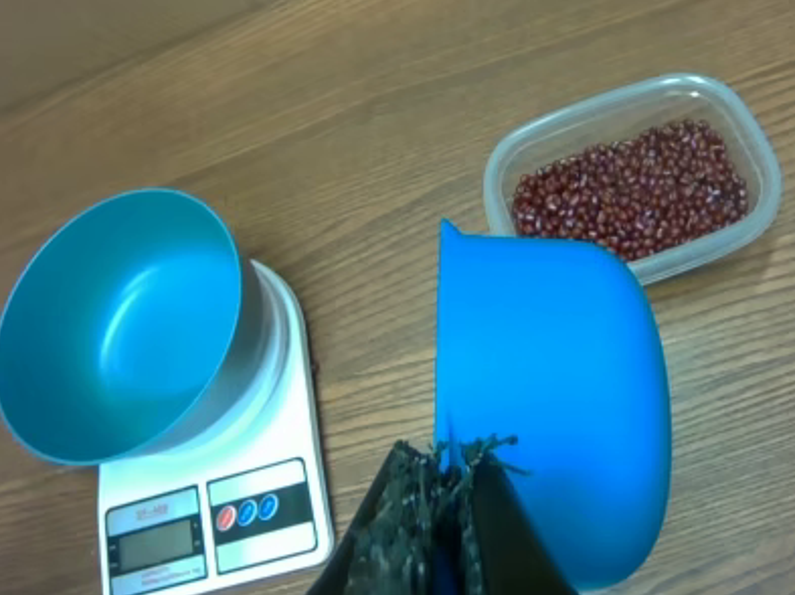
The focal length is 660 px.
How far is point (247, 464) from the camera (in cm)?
41.2
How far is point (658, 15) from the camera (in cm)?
50.5
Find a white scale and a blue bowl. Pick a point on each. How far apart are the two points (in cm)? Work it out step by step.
White scale: pixel (211, 506), depth ≈ 40.8 cm
Blue bowl: pixel (116, 326), depth ≈ 45.0 cm
Gap in the image plane ≈ 13.5 cm
Depth gap = 45.0 − 40.8 = 4.2 cm
Distance = √(gap in the image plane² + depth gap²) = √(13.5² + 4.2²) = 14.1 cm
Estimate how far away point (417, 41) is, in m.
0.550
